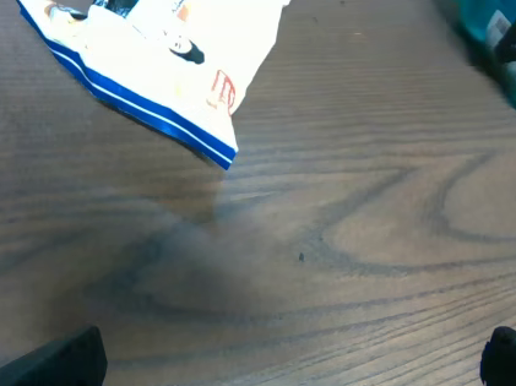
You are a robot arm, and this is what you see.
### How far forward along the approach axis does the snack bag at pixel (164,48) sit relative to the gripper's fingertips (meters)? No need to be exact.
Around 0.13m

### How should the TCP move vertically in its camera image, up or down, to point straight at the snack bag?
Up

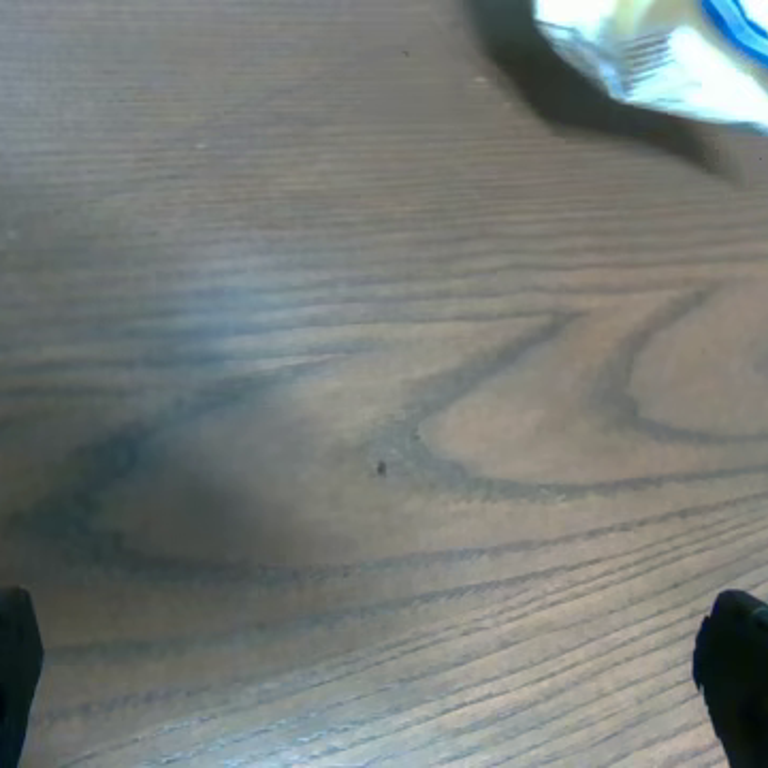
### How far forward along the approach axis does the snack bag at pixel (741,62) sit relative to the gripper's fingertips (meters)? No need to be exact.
Around 0.23m

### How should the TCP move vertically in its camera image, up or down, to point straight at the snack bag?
Up

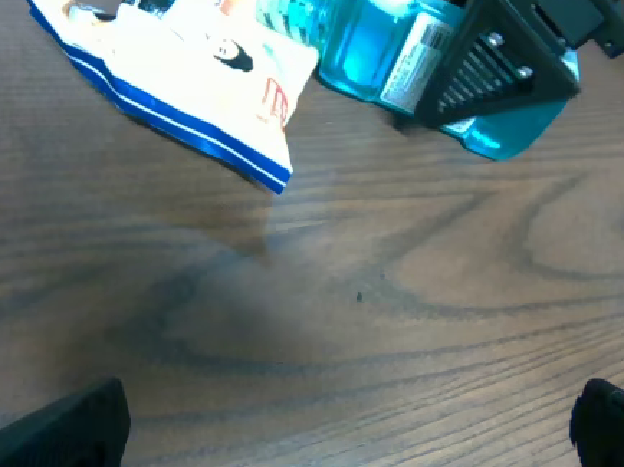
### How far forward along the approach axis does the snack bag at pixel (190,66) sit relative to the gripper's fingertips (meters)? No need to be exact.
Around 0.13m

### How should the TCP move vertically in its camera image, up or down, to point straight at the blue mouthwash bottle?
Up

